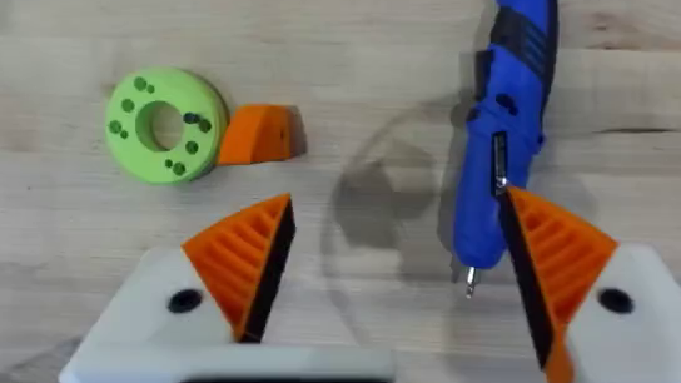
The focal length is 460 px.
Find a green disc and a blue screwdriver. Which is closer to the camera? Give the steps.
Green disc: pixel (157, 85), depth: about 33.9 cm
Blue screwdriver: pixel (515, 65), depth: about 30.4 cm
Comparison: 30.4 < 33.9
Answer: blue screwdriver
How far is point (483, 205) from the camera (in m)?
0.307
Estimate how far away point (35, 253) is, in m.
0.377
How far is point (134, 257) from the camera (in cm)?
37.2
